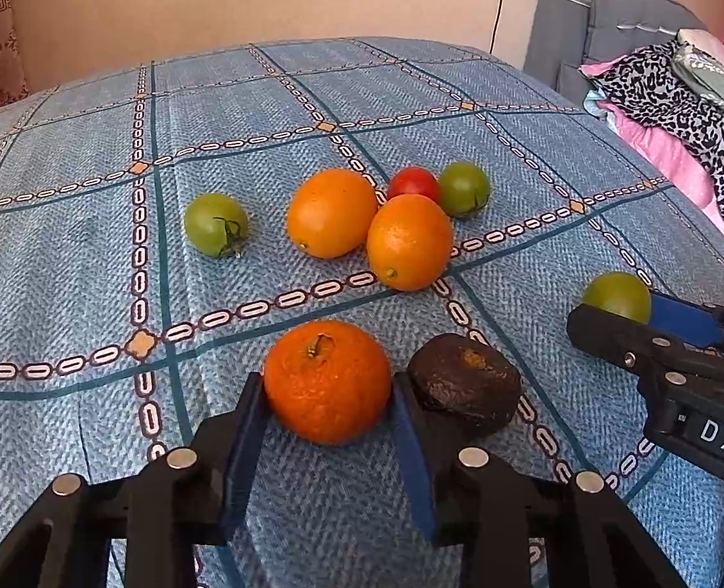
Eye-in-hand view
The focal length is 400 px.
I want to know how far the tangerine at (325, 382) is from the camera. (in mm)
About 101 millimetres.
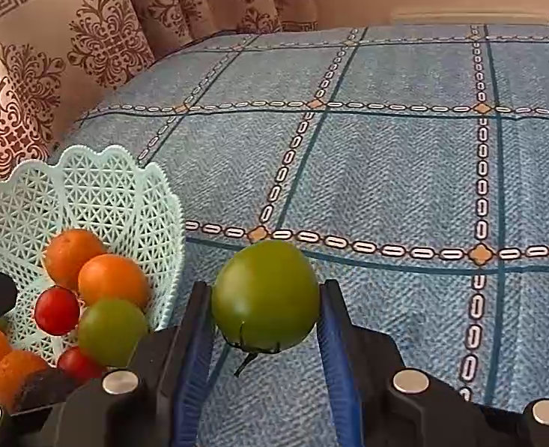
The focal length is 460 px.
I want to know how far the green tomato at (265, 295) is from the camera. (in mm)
About 109 millimetres.
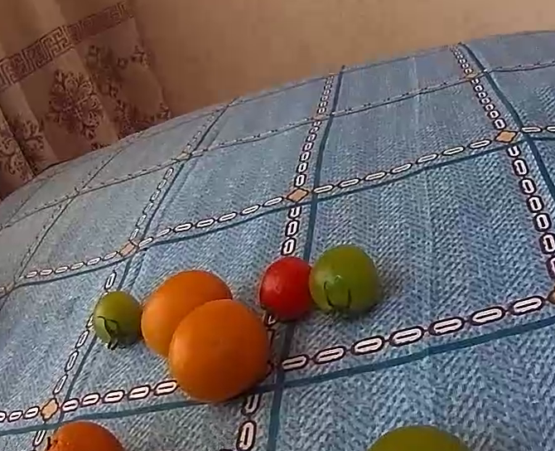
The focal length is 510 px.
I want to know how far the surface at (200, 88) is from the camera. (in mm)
About 1210 millimetres.
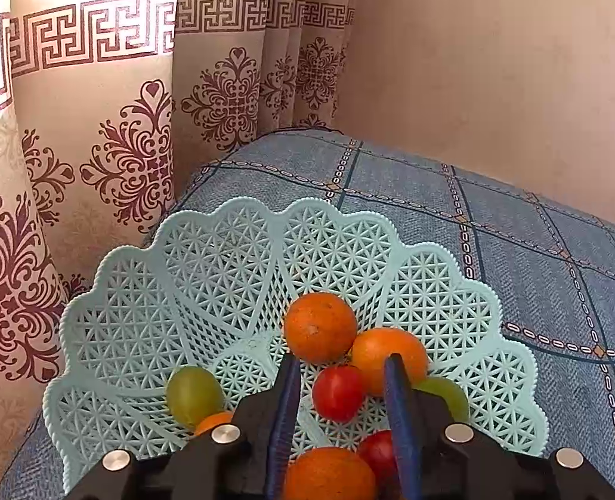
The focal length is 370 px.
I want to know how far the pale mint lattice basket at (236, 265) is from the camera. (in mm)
About 211 millimetres.
